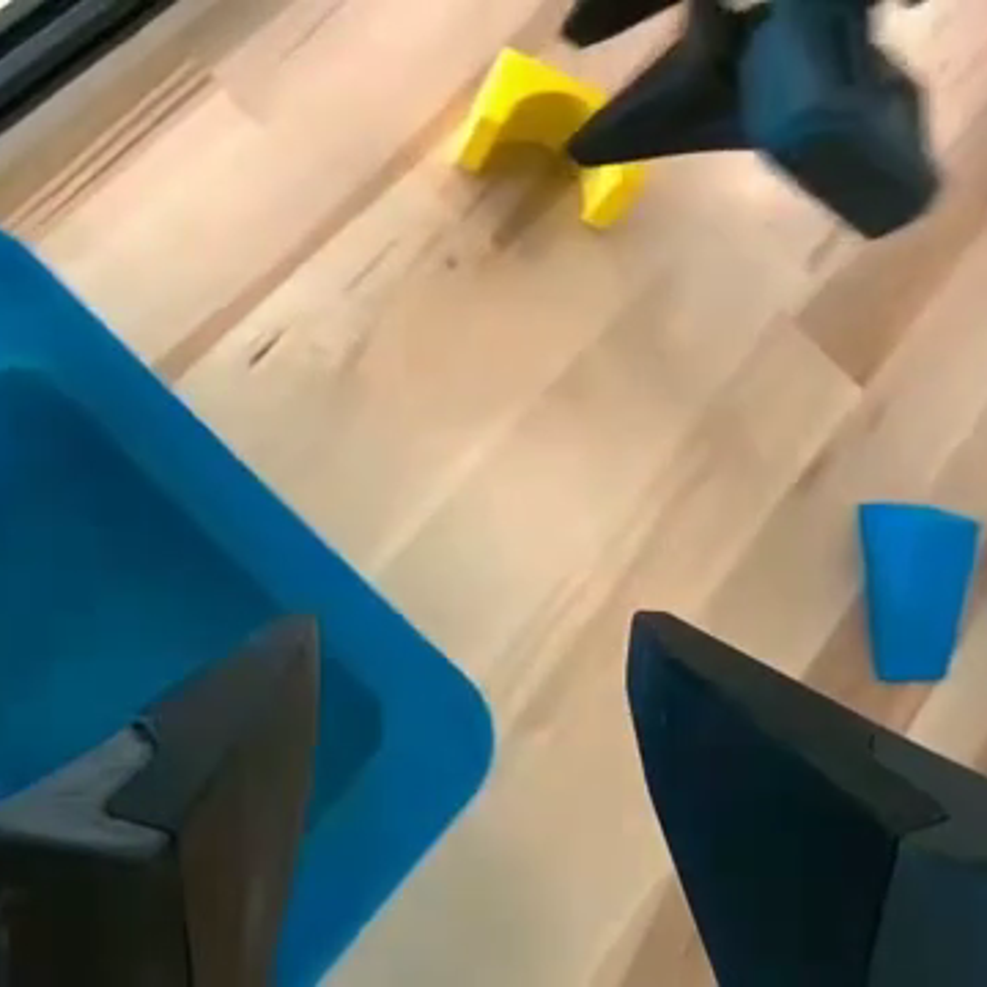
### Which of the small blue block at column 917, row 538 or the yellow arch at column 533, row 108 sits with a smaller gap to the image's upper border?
the yellow arch

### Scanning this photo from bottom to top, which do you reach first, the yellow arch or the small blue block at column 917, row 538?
the small blue block

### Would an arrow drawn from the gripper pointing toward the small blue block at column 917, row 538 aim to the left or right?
right

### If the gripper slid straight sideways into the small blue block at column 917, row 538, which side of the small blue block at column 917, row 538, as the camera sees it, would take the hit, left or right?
left

